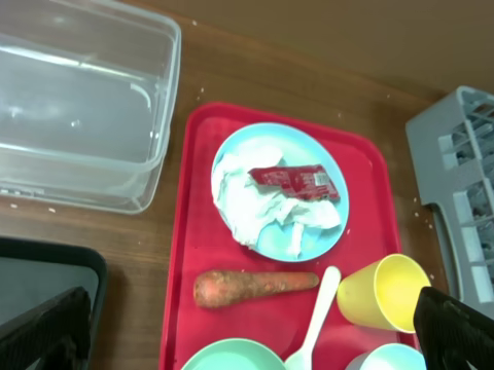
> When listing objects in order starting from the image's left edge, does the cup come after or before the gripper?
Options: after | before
after
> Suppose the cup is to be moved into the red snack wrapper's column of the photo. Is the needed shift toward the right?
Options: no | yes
no
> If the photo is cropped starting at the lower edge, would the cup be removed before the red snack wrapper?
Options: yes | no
yes
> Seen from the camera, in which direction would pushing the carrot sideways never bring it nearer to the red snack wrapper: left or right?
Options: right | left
left
